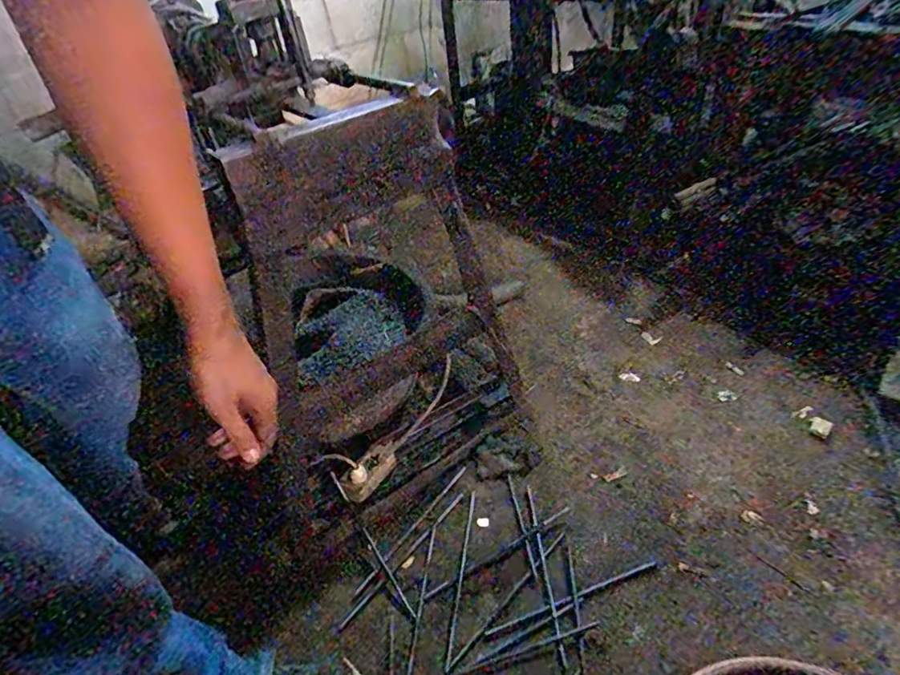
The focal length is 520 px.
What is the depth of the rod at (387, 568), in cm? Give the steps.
Edges: (360, 527), (414, 619)
Physical span ≈ 18.5 cm
Span in pixels = √((414 - 360)² + (619 - 527)²) = 107 px
Distance = focal length × physical span / span in pixels = 520 × 18.5 / 107 = 89.9 cm
